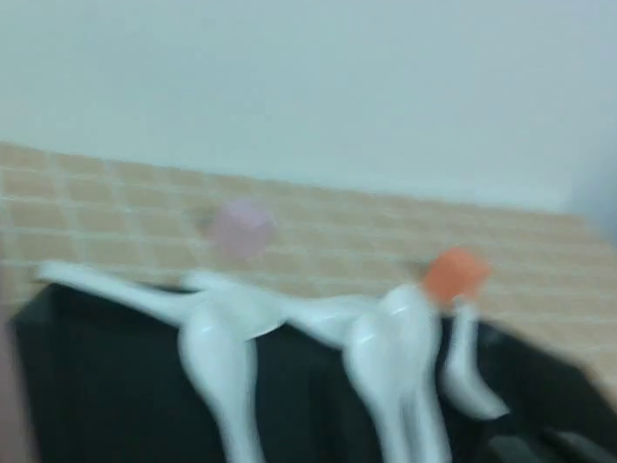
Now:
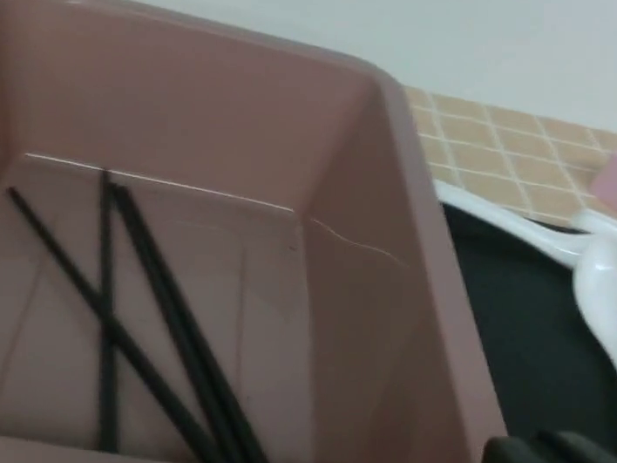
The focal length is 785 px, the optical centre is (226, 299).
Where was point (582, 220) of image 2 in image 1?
[190, 280]
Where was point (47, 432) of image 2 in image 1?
out of view
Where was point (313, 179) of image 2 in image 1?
out of view
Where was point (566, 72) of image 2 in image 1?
[180, 127]
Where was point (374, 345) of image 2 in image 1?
out of view
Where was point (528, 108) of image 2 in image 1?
[153, 160]
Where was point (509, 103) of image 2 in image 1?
[134, 156]
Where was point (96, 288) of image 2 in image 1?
out of view
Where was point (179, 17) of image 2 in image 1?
out of view
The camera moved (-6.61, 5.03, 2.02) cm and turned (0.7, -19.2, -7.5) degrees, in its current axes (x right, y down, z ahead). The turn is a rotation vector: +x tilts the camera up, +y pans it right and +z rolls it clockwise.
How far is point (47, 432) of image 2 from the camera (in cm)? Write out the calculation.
Match in image 1: out of view, so can't triangulate
Depth ≈ 30.5 cm
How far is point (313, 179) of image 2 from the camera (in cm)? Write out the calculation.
Match in image 1: out of view, so can't triangulate
Depth ≈ 43.3 cm
